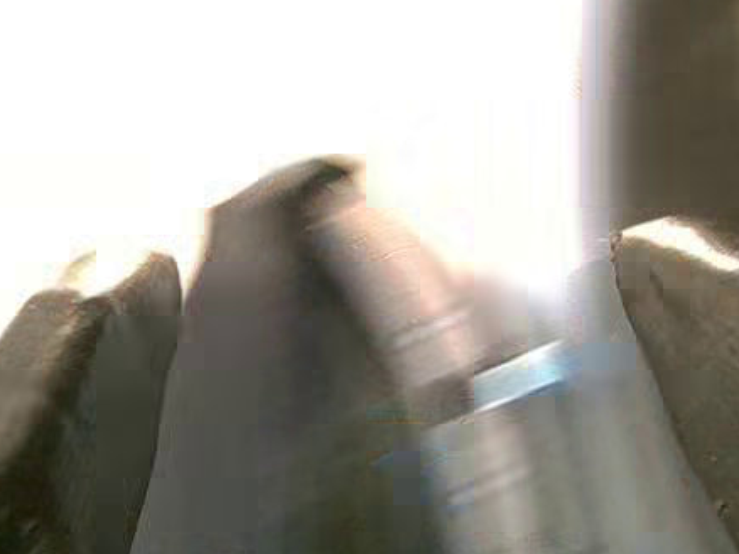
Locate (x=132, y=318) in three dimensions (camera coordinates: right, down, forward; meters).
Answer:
(-0.026, 0.005, 0.075)

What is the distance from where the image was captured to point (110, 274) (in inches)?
2.93

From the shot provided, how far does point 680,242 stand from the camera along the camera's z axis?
0.083 meters

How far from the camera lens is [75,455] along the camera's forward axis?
0.062 meters

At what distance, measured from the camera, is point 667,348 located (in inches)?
3.42

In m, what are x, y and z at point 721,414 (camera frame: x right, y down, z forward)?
(0.040, 0.016, 0.077)

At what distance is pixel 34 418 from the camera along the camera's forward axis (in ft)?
0.190

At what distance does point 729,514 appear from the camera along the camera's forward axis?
0.250 ft

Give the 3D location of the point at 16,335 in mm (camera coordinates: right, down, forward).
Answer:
(-34, 6, 66)

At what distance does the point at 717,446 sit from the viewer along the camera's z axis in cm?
7.8

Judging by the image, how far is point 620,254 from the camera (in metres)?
0.097

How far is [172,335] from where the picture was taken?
0.090 meters
